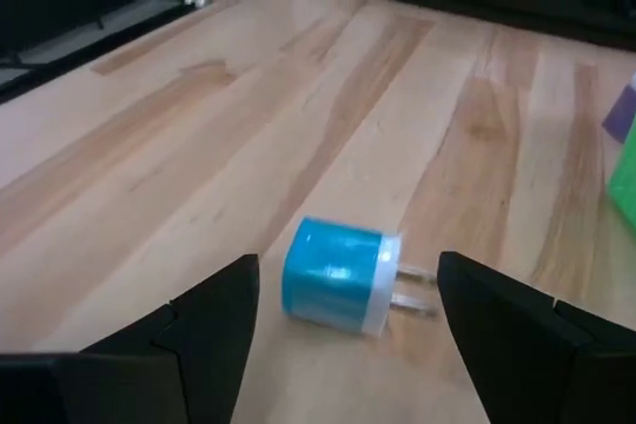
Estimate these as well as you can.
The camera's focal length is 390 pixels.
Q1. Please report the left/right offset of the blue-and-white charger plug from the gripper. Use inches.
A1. left: 0.2 in

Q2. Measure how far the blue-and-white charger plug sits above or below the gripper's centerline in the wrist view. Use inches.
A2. down: 0.3 in

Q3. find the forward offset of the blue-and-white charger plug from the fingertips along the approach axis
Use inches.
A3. approx. 0.2 in

